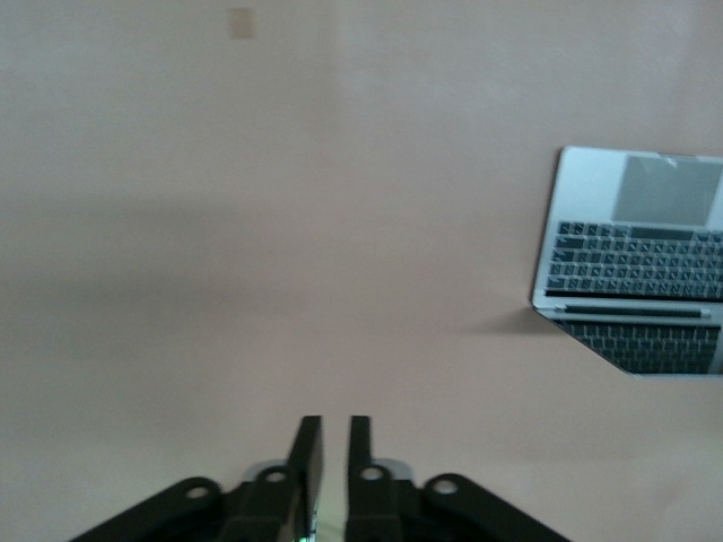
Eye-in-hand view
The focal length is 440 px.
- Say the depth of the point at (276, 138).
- The estimated depth of the point at (276, 138) from the camera is 0.505 m.
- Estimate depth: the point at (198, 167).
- The range from the camera to the point at (198, 167) is 0.509 m.
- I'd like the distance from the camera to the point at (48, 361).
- The range from the camera to the point at (48, 361) is 0.570 m.
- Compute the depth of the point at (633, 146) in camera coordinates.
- Relative to the camera, the point at (633, 146) sits at a depth of 0.537 m.
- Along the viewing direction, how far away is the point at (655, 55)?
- From the viewpoint of this photo, the point at (655, 55) is 0.506 m away.
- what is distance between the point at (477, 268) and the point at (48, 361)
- The segment joining the point at (477, 268) and the point at (48, 361) has a length of 0.577 m.
